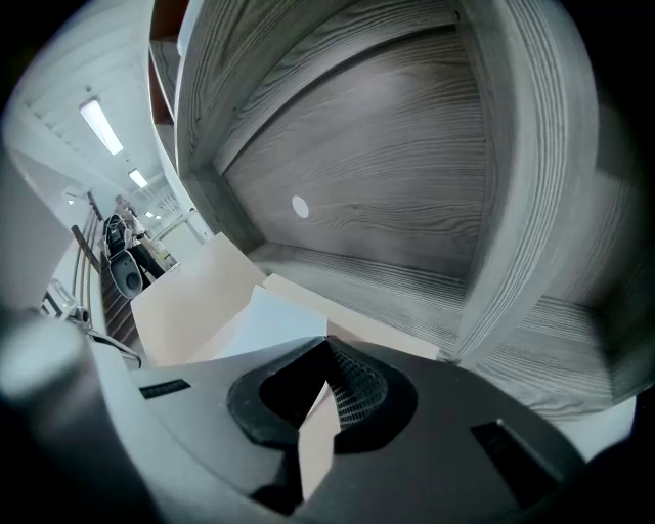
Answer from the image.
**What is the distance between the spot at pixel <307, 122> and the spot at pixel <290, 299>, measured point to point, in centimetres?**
Looks like 24.0 centimetres.

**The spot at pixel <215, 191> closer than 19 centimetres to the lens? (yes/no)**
no

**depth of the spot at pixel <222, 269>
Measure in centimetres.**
Its depth is about 31.6 centimetres.

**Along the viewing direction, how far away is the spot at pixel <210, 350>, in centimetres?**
The depth is 21.1 centimetres.

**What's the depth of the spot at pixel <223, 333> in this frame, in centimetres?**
The camera is 23.5 centimetres from the spot at pixel <223, 333>.

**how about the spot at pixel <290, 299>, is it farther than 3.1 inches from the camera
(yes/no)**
yes

